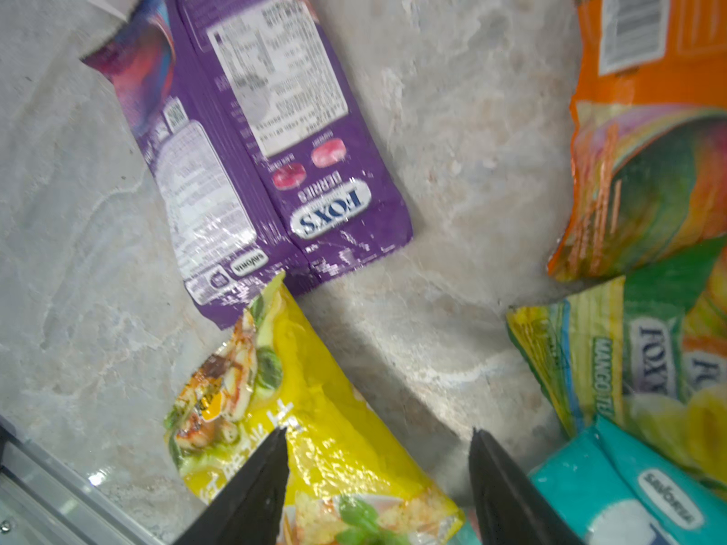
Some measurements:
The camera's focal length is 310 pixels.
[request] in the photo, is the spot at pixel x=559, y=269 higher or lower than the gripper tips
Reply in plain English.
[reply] In the photo, the spot at pixel x=559, y=269 appears higher than the gripper tips.
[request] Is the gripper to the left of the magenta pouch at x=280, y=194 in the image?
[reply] No
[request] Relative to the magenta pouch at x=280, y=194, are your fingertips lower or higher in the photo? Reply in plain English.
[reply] In the photo, the fingertips appear lower than the magenta pouch at x=280, y=194.
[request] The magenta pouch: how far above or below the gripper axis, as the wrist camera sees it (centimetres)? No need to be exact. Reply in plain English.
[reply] Move 5 cm up.
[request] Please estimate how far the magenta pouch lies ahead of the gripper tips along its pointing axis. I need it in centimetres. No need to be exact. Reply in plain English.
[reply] 10 cm or so.
